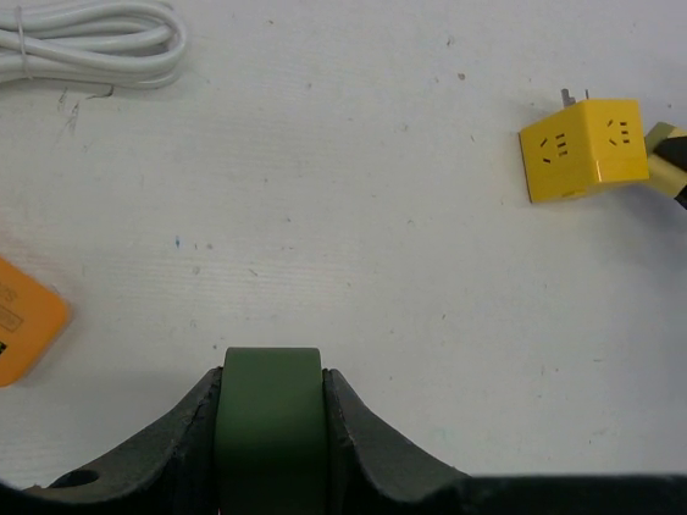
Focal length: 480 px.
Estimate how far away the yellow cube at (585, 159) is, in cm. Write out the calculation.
Actual size: about 6.2 cm
Endpoints: (575, 104), (592, 192)
Apparent size = sqrt((592 - 575)^2 + (192 - 104)^2) = 90 px
Distance from the camera = focal length * actual size / apparent size = 480 * 6.2 / 90 = 33.1 cm
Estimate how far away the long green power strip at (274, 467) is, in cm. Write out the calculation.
Actual size: about 2.7 cm
Endpoints: (216, 467), (327, 467)
Apparent size = 327 - 216 = 111 px
Distance from the camera = focal length * actual size / apparent size = 480 * 2.7 / 111 = 11.7 cm
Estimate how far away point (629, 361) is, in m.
0.404
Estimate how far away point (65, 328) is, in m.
0.247
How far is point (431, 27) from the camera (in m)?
0.348
